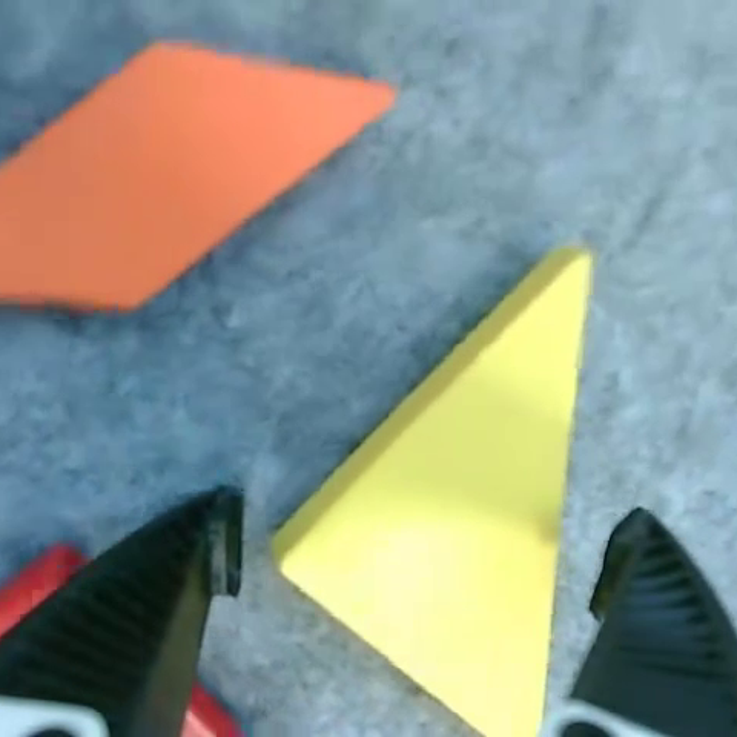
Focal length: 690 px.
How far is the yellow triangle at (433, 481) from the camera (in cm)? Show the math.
Real size ≈ 3.9 cm
Opposite edges: (335, 470), (564, 496)
Apparent size = √((564 - 335)² + (496 - 470)²) = 230 px
Distance = focal length · real size / apparent size = 690 · 3.9 / 230 = 11.7 cm
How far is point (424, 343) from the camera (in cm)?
11.6
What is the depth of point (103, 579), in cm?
9.4
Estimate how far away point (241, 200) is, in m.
0.099
